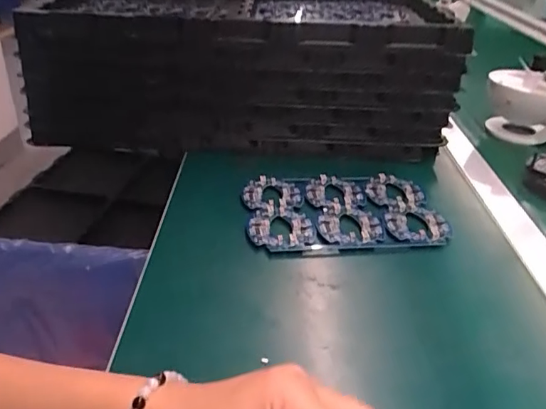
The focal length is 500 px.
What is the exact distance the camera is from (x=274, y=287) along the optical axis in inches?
17.14

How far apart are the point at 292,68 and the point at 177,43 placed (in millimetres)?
141

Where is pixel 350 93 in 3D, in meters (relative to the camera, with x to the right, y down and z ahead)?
(0.096, -0.138, 0.629)

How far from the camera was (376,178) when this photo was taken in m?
0.60

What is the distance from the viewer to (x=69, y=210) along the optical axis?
1.38m

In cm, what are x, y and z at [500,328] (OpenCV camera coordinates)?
(18.0, 9.8, 40.3)

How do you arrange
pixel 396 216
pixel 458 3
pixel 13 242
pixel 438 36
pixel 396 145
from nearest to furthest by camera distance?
pixel 396 216
pixel 438 36
pixel 396 145
pixel 13 242
pixel 458 3

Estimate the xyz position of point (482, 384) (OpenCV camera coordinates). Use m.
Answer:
(0.147, 0.126, 0.358)

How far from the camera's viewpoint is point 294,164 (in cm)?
67.4

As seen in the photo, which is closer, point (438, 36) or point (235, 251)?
point (235, 251)

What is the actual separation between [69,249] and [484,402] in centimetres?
58.3

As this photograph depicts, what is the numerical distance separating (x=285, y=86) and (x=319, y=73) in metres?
0.04

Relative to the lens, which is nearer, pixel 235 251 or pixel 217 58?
pixel 235 251

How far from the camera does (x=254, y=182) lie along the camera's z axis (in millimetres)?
576

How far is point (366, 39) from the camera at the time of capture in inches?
24.11

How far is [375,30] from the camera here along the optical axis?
23.93 inches

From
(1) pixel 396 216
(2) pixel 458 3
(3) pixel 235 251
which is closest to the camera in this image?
(3) pixel 235 251

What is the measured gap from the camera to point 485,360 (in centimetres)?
37.5

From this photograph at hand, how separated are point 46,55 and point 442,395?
1.809 feet

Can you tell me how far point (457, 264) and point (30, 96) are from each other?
0.52 m

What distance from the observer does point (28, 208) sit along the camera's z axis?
1378 millimetres

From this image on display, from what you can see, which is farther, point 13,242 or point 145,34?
point 13,242

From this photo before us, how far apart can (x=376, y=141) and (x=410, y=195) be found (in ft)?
0.39
